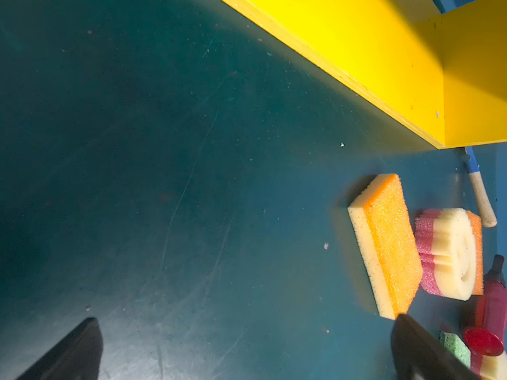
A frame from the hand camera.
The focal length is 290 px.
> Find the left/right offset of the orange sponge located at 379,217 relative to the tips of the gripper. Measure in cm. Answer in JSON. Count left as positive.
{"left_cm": -12.4}
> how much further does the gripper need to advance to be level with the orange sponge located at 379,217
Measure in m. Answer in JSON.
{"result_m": 0.151}
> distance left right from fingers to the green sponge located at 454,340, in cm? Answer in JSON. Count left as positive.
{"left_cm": -27.4}
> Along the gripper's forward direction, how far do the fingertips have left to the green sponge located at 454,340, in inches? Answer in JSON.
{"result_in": 6.9}
